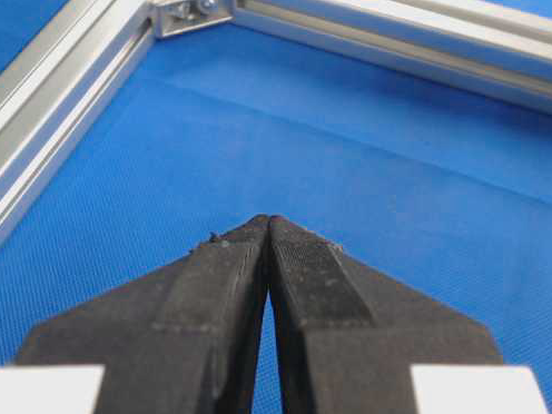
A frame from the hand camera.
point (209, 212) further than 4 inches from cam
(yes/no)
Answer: yes
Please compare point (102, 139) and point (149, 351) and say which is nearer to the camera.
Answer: Pretty sure it's point (149, 351).
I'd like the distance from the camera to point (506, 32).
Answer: 11.7 inches or so.
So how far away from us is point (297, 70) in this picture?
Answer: Roughly 12.7 inches from the viewpoint.
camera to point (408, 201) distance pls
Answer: 11.0 inches.
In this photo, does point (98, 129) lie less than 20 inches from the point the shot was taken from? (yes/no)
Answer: yes
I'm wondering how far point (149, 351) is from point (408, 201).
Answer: Around 8.6 inches, point to point.
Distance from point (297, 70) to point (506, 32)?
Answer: Around 3.6 inches, point to point.
